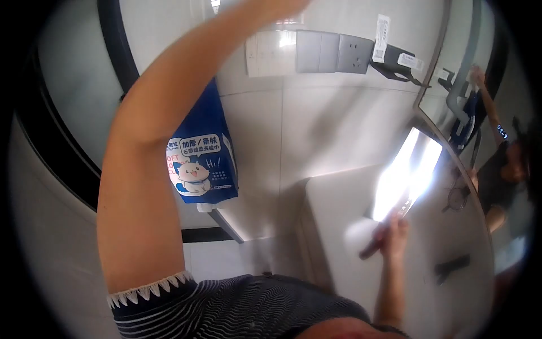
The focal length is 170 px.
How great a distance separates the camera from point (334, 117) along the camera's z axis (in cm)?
41.7

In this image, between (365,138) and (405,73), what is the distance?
0.816 feet

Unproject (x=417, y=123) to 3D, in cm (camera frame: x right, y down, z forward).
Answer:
(56.7, -15.7, 49.7)

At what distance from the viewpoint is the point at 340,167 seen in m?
0.578

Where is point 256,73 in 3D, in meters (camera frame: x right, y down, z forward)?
(-0.031, -0.162, 0.281)

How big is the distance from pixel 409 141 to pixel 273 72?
18.93 inches

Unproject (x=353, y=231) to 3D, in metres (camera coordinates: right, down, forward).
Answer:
(0.253, 0.215, 0.480)

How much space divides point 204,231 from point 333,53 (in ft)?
4.565

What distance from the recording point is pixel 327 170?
58.1 cm

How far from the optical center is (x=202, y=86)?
169 millimetres

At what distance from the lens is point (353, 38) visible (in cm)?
24.7

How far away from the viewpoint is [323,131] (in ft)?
1.489

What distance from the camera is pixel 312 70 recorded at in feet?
0.941

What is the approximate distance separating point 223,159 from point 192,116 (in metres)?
0.106

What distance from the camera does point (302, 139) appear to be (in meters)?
0.466

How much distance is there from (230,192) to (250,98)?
22.4 cm

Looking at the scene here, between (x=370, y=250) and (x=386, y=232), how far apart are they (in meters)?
0.058

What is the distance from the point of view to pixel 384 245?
0.281m
